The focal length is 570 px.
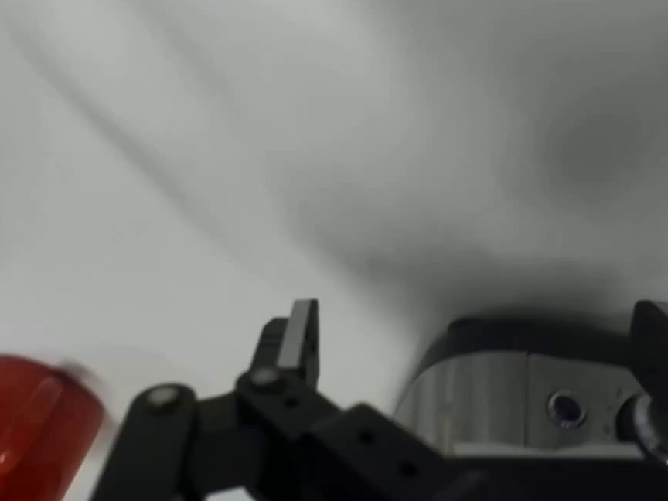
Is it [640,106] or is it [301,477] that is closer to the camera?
[301,477]

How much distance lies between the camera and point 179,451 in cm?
9.5

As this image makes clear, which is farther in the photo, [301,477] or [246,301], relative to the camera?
[246,301]

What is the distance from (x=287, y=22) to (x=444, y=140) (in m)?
0.052

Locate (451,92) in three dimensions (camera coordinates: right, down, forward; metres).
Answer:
(0.031, -0.041, 0.147)

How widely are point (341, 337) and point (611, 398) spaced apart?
0.107m

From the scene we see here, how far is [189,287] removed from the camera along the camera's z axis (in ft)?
0.780

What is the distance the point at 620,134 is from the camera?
0.143 metres

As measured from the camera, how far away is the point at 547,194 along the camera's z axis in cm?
16.1

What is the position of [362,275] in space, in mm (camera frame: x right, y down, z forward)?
(11, 9, 206)

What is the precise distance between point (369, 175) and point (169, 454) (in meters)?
0.104

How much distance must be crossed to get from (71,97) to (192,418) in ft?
0.402

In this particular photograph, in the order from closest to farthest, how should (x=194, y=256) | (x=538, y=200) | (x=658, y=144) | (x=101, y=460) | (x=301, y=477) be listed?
1. (x=301, y=477)
2. (x=658, y=144)
3. (x=538, y=200)
4. (x=194, y=256)
5. (x=101, y=460)

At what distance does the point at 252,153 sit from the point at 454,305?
9.0 cm

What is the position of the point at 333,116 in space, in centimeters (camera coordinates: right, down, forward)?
(0.0, -3.8, 16.1)

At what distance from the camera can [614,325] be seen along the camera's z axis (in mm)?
194

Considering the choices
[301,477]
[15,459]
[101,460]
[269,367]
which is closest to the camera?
[301,477]

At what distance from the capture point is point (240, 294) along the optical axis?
0.233 meters

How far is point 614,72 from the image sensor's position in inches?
5.21

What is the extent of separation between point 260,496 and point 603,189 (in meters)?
0.120

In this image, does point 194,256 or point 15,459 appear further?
point 15,459

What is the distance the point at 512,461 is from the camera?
93mm

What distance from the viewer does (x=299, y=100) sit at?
0.525 feet
